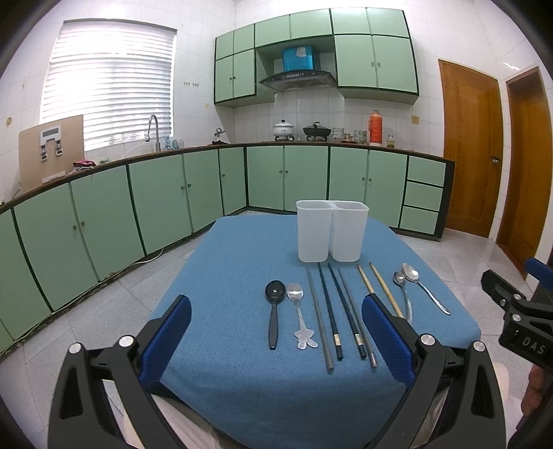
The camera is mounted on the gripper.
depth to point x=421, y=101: 5.0 ft
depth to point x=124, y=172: 3.6 ft
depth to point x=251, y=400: 0.6 ft
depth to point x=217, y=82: 6.8 ft
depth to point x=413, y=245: 5.2 ft
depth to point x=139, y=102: 4.6 ft
